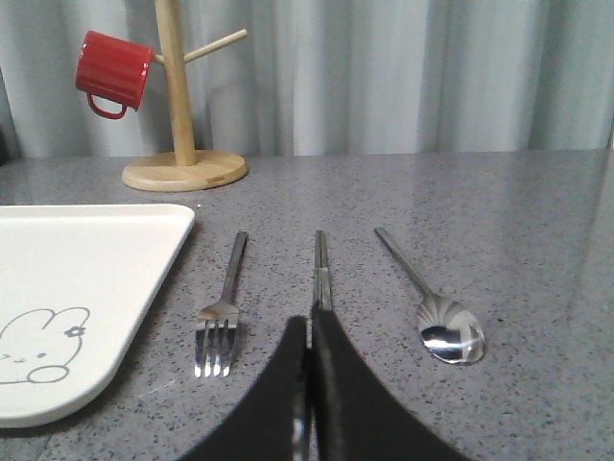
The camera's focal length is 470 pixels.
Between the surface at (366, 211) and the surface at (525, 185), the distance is 201 mm.
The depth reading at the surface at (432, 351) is 265 mm.
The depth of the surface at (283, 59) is 629 mm.
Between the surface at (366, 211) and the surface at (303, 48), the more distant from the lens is the surface at (303, 48).
